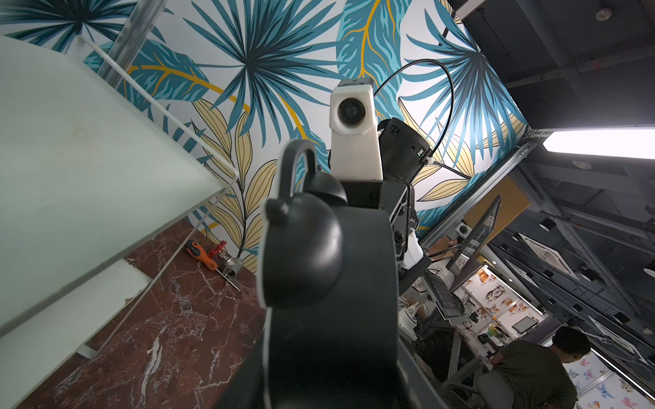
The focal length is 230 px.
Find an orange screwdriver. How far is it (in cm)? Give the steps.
Pixel: (196, 252)
Edges: (186, 242), (240, 291)
Apparent span = √((240 − 186)² + (291 − 242)²) = 73 px
Actual span ≈ 19.5 cm
Depth = focal length × actual span ÷ apparent span = 230 × 19.5 ÷ 73 = 61.4 cm
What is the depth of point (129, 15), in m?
0.585
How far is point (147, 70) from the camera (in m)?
0.646
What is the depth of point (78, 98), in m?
0.203
